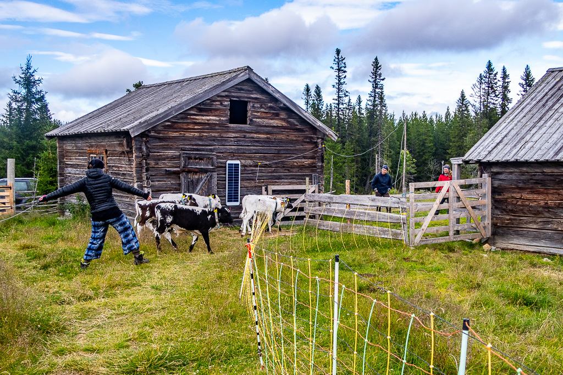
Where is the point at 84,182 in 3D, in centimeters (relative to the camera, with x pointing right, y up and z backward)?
(-423, 11, -968)

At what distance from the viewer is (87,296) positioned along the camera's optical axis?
7926 mm

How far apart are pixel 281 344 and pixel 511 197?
940cm

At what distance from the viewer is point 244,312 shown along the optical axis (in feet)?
22.7

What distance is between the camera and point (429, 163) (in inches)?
2795

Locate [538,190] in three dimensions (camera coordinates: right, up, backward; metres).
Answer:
(6.78, -0.07, -11.90)

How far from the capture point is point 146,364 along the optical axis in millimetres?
5281

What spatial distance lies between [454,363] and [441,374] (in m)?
0.19

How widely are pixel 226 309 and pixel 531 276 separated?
609 centimetres

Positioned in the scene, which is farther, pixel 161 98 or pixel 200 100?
pixel 161 98

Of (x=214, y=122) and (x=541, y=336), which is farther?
(x=214, y=122)

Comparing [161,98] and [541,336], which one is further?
[161,98]

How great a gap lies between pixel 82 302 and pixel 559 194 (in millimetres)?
11345

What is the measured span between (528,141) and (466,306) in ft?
23.4

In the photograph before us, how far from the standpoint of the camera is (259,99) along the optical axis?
1706cm

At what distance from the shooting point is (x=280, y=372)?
5.23 metres

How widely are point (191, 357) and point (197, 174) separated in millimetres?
10793

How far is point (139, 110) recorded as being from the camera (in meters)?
17.2

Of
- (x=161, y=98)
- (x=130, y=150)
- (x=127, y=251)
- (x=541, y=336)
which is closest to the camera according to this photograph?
(x=541, y=336)

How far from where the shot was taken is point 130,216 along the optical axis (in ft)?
51.1

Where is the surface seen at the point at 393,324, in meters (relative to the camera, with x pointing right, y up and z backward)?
(1.46, -1.78, -5.87)

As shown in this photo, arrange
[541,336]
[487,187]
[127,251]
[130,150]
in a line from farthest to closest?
[130,150] > [487,187] > [127,251] > [541,336]

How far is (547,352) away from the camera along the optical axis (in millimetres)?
5531
